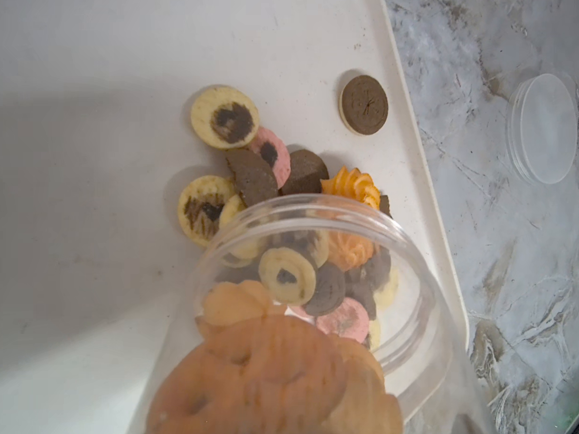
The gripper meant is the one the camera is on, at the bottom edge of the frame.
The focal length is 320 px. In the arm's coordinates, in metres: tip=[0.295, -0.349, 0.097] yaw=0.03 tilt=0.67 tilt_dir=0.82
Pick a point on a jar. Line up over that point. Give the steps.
Jar: at (310, 411)
Spot straight below the gripper: (242, 355)
Offset right in the picture ~ -0.019 m (measured in the arm's xy plane; from this camera angle, the point appears right of the landing spot)
Offset up in the picture ~ 0.024 m (measured in the arm's xy plane; from this camera angle, the point appears below the landing spot)
Picture right, in the arm's axes = (cos(yaw), sin(yaw)) = (cos(0.03), sin(0.03)) = (1.000, 0.030)
Picture up, in the arm's axes = (-sin(yaw), cos(yaw)) = (-0.030, 1.000)
Move = offset right * picture right + offset up * picture up = -0.019 * (1.000, 0.030) + 0.024 * (-0.030, 1.000) = (-0.020, 0.023) m
Target = tip + move = (0.295, -0.349) + (-0.020, 0.023) = (0.275, -0.326) m
Length of the move = sqrt((-0.020)**2 + 0.023**2) = 0.030 m
Already lined up (within 0.02 m)? 0.030 >= 0.02, so no
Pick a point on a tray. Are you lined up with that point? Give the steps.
Tray: at (38, 64)
Spot straight below the gripper: (242, 355)
Offset right in the picture ~ -0.079 m
Offset up in the picture ~ 0.116 m
Picture right, in the arm's axes = (cos(yaw), sin(yaw)) = (cos(0.03), sin(0.03)) = (1.000, 0.030)
Picture up, in the arm's axes = (-sin(yaw), cos(yaw)) = (-0.030, 1.000)
Move = offset right * picture right + offset up * picture up = -0.079 * (1.000, 0.030) + 0.116 * (-0.030, 1.000) = (-0.082, 0.114) m
Target = tip + move = (0.295, -0.349) + (-0.082, 0.114) = (0.213, -0.235) m
Length of the move = sqrt((-0.082)**2 + 0.114**2) = 0.140 m
Lined up (within 0.02 m)? 0.140 >= 0.02, so no
